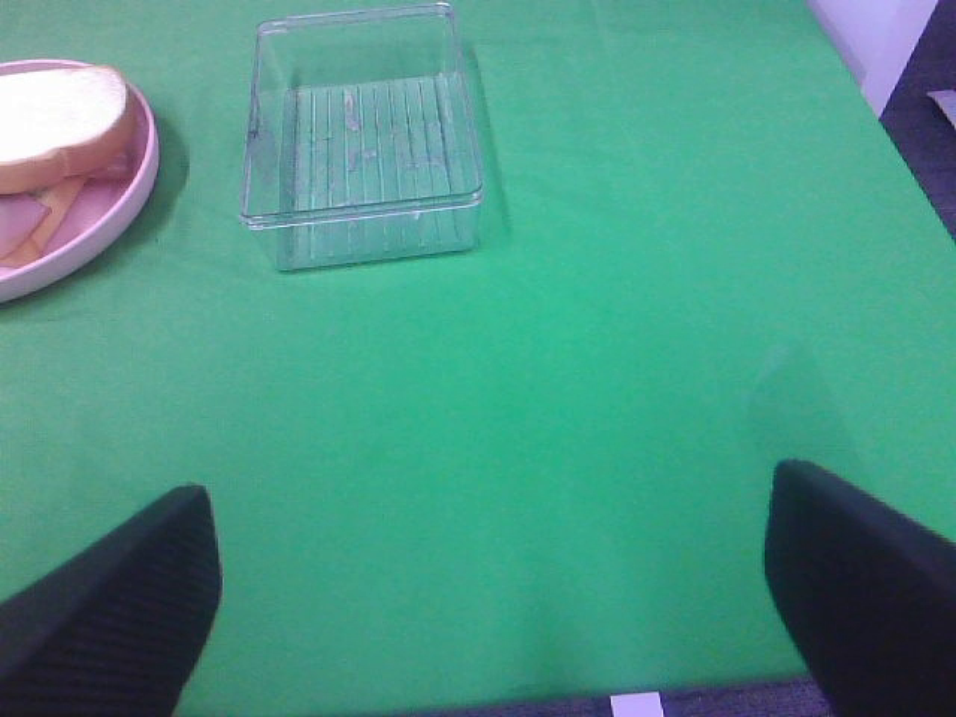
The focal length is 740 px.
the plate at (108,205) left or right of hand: left
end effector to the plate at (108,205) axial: 36cm
